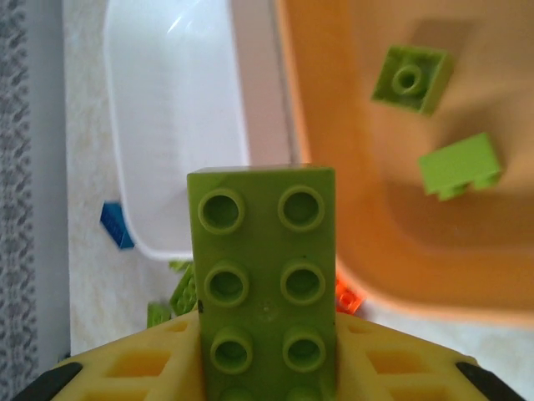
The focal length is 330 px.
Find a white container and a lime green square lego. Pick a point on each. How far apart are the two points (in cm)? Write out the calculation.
White container: pixel (197, 102), depth ≈ 32.1 cm
Lime green square lego: pixel (264, 221), depth ≈ 7.3 cm
Difference in the image plane ≈ 12.4 cm
Depth difference = 32.1 - 7.3 = 24.8 cm
Total distance = √(difference in the image plane² + depth difference²) = √(12.4² + 24.8²) = 27.7 cm
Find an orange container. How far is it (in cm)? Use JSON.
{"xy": [455, 258], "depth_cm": 18.5}
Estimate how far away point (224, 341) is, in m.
0.07
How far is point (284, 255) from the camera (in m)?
0.07
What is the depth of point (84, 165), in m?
0.51
